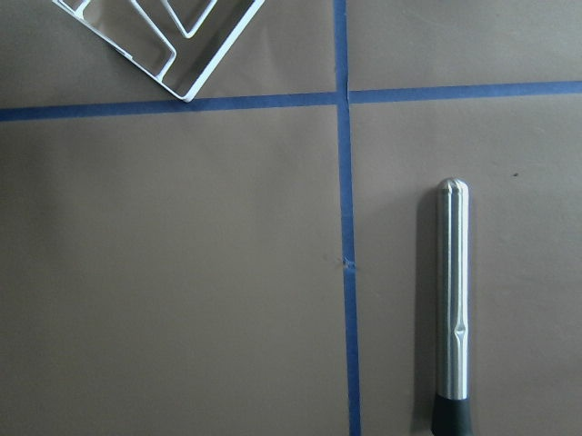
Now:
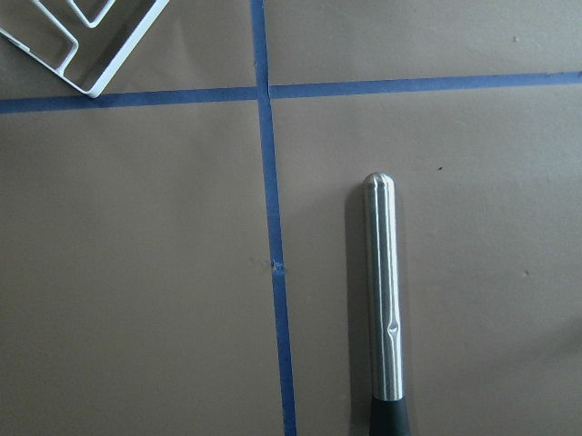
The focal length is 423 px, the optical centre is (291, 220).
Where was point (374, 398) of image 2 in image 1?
[438, 396]
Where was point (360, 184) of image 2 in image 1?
[434, 189]
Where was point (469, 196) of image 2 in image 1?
[545, 203]
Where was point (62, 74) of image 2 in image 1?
[160, 81]
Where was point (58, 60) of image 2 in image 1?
[157, 67]
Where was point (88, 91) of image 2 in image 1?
[183, 96]
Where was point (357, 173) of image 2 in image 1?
[431, 177]
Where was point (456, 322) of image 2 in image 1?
[524, 327]
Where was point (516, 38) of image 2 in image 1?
out of view
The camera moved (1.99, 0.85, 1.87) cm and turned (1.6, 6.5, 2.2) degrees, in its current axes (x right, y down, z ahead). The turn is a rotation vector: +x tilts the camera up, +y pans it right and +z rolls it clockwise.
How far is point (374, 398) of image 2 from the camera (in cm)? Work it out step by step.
In image 1: (438, 396)
Lens distortion: small
With the camera's turn undone = (438, 396) rotated by (-1.6, -6.5, -2.2) degrees = (394, 399)
Shift in x = 394 - 374 = 20 px
Pixels from centre = 394 - 291 = 103 px
Depth = (focal length * move right - pixels from centre * move ahead) / shift = (423 * 1.99 - 103 * 1.87) / 20 = (841.77 - 192.61) / 20 = 649.16 / 20 = 32.5 cm
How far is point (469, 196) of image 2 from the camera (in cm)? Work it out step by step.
In image 1: (545, 203)
Lens distortion: small
With the camera's turn undone = (545, 203) rotated by (-1.6, -6.5, -2.2) degrees = (483, 207)
Shift in x = 483 - 469 = 14 px
Pixels from centre = 483 - 291 = 192 px
Depth = (focal length * move right - pixels from centre * move ahead) / shift = (423 * 1.99 - 192 * 1.87) / 14 = (841.77 - 359.04) / 14 = 482.73 / 14 = 34.5 cm
